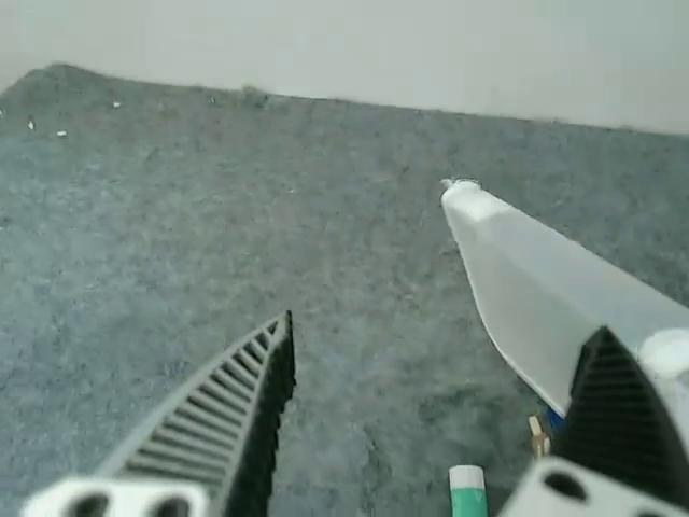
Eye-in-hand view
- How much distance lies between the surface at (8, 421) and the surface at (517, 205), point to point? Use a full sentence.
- Between the surface at (8, 421) and the surface at (517, 205), the distance is 423 mm.
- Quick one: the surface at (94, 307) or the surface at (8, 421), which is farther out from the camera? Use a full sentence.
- Out of the surface at (8, 421) and the surface at (94, 307), the one further from the camera is the surface at (94, 307).
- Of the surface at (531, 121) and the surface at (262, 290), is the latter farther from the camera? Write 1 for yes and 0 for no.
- 0
